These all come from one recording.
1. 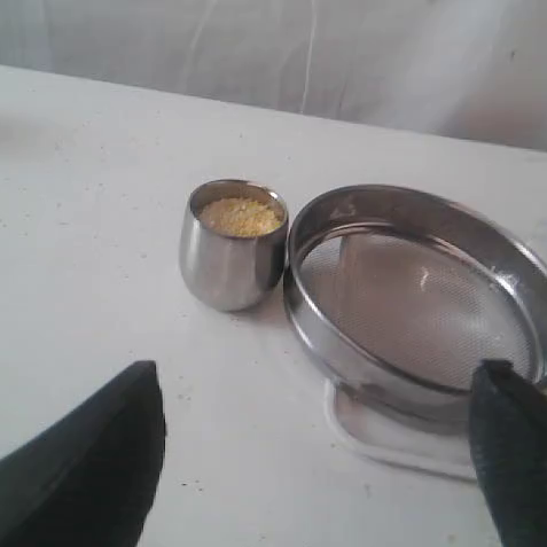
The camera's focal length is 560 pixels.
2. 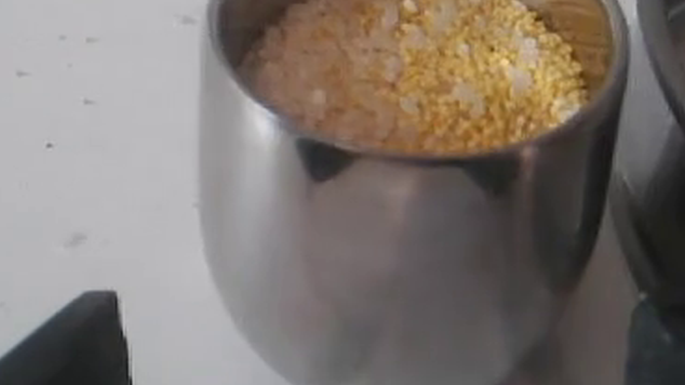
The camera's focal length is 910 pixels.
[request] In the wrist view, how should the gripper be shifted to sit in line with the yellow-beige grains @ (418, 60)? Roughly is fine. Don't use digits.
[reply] right by one centimetre and up by two centimetres
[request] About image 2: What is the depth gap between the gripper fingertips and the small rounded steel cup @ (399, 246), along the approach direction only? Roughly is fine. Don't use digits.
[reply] three centimetres
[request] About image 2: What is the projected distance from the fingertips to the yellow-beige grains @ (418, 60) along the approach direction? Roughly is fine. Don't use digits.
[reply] seven centimetres
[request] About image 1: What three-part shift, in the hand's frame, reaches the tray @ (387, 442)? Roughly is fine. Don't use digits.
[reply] right by four centimetres, down by sixteen centimetres and forward by eighteen centimetres
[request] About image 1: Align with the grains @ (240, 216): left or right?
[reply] left
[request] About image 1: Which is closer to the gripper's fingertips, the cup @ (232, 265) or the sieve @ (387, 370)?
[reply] the sieve
